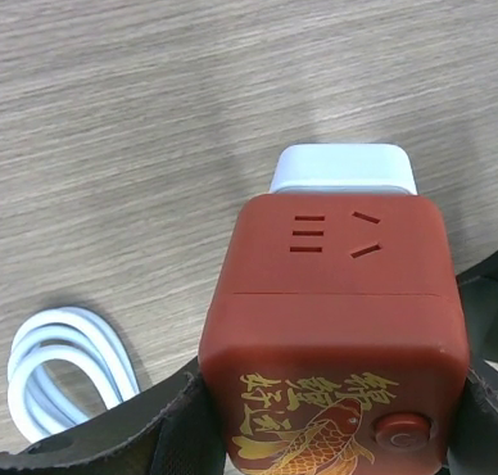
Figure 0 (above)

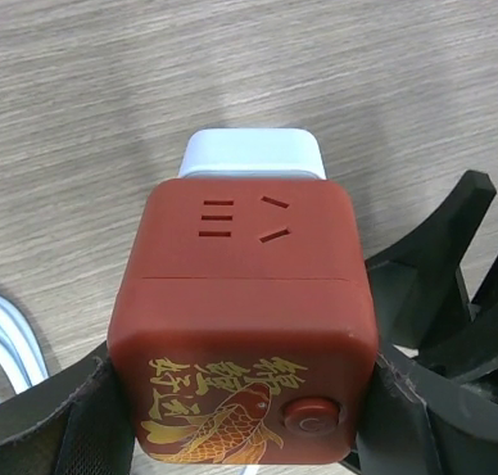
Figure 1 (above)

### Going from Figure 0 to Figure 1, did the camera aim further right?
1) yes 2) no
1

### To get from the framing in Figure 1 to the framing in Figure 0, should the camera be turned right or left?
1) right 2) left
2

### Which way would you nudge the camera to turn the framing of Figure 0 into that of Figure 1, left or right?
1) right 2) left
1

